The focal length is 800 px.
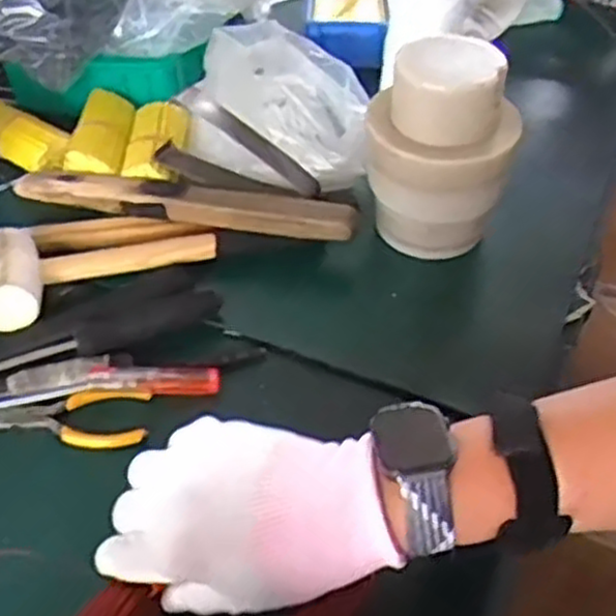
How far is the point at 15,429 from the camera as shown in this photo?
0.520 m

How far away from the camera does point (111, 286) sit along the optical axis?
59.5 cm

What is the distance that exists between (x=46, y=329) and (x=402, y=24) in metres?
0.378

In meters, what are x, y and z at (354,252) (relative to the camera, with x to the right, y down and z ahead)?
(0.038, -0.045, 0.641)

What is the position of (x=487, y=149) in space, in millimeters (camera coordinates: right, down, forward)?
(128, -114, 565)

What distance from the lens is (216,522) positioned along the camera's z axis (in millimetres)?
366

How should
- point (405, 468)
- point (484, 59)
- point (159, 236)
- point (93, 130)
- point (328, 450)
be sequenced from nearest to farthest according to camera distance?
1. point (405, 468)
2. point (328, 450)
3. point (484, 59)
4. point (159, 236)
5. point (93, 130)

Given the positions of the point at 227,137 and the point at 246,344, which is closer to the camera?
the point at 246,344

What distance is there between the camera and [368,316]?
61.2 centimetres

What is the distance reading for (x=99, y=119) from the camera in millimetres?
713

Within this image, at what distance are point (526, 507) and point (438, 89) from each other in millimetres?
285

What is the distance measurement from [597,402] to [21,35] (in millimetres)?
569

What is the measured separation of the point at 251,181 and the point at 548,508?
1.240 ft

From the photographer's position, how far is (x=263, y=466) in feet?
1.288

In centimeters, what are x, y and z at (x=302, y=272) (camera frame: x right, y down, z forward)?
(-0.4, -2.8, 62.9)

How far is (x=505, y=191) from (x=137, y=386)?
0.403 meters

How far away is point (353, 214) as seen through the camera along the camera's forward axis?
59.9 centimetres

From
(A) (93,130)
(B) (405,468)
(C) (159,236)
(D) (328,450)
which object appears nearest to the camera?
(B) (405,468)

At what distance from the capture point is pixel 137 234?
0.626 meters

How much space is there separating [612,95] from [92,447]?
0.665 m

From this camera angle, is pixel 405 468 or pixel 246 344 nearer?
pixel 405 468

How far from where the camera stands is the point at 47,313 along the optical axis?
0.576 m

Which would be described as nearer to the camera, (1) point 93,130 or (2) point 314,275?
(2) point 314,275
